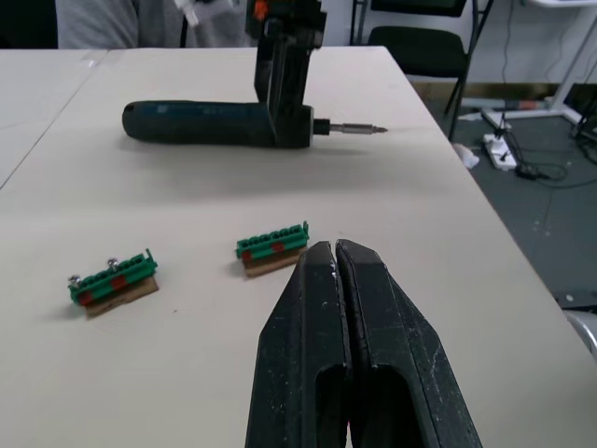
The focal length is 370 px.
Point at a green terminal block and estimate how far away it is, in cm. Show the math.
Pixel: (256, 247)
Endpoints: (236, 254), (308, 233)
Size in pixels = √((308 - 236)² + (254 - 233)²) = 75 px
True size ≈ 4.9 cm
Distance from the camera = focal length × true size / size in pixels = 370 × 4.9 / 75 = 24.2 cm
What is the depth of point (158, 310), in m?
0.214
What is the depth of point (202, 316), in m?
0.212
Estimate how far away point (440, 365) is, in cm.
6.1
